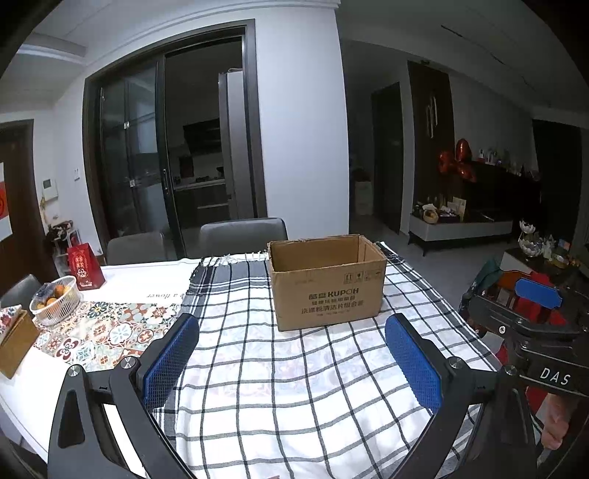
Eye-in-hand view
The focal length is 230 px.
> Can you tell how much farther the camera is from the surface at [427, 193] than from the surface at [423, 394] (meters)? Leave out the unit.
2.31
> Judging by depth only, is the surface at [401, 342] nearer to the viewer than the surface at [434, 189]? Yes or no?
Yes
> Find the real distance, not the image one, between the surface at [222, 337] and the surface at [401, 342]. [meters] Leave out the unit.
0.45
